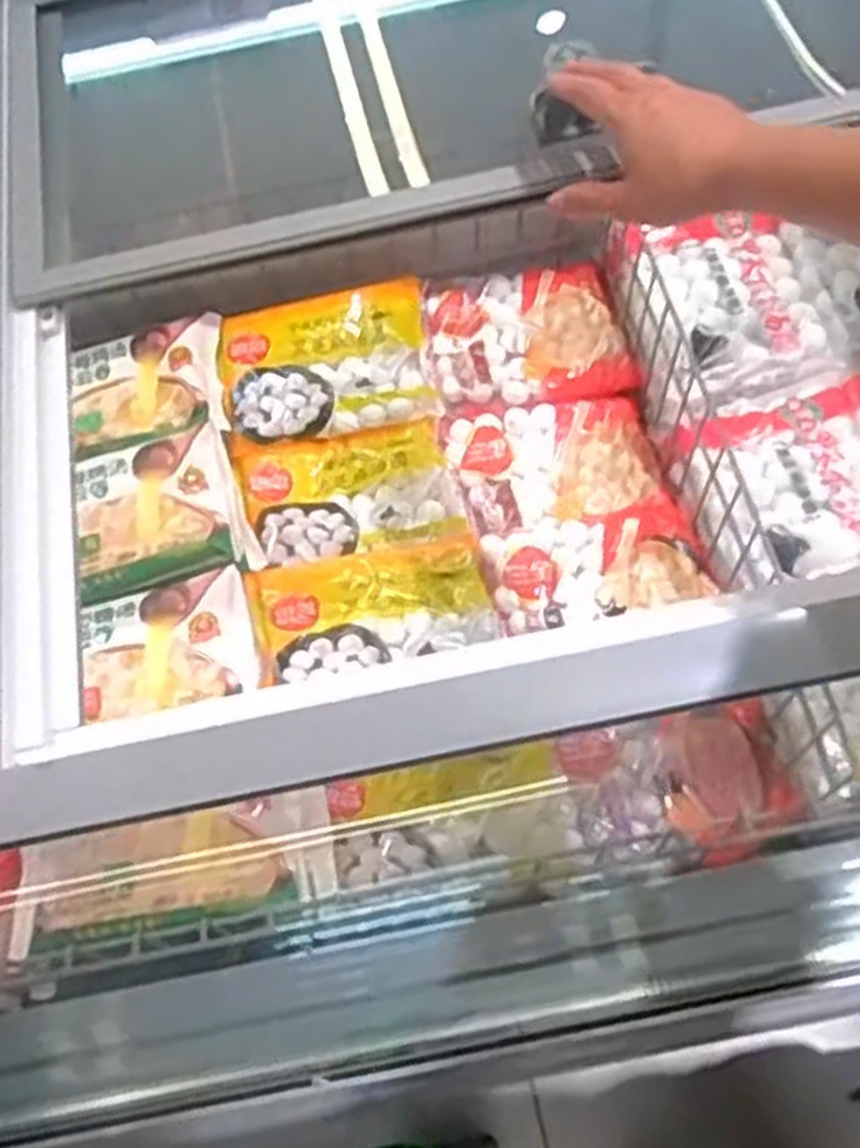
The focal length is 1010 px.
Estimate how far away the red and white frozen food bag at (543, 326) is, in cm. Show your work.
Edge pixels: (426, 359), (624, 335)
Actual span: about 21.2 cm
Span in the image = sqrt((624 - 426)^2 + (359 - 335)^2) = 199 px
Depth = focal length * actual span / span in the image = 1010 * 21.2 / 199 = 107.6 cm
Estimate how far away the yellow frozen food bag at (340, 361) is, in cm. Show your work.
Edge pixels: (221, 390), (425, 345)
Actual span: about 21.6 cm
Span in the image = sqrt((425 - 221)^2 + (390 - 345)^2) = 209 px
Depth = focal length * actual span / span in the image = 1010 * 21.6 / 209 = 104.4 cm
